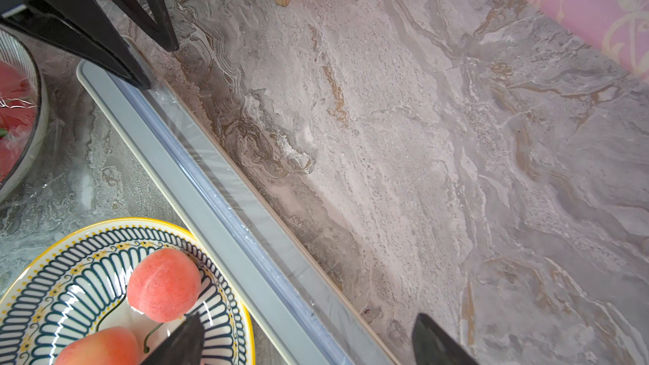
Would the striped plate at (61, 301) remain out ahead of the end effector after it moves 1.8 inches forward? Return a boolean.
true
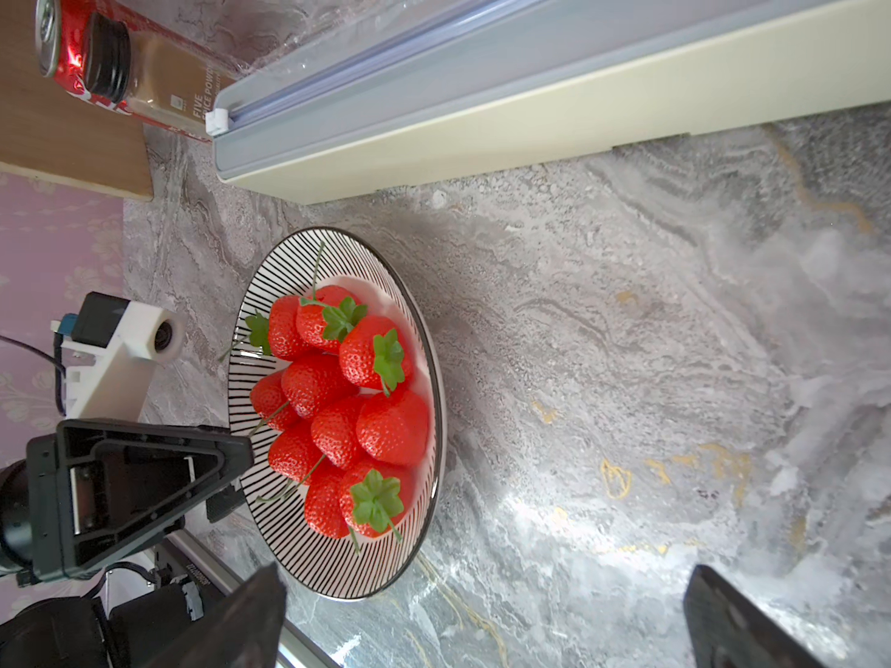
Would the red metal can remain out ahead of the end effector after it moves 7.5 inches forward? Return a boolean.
true
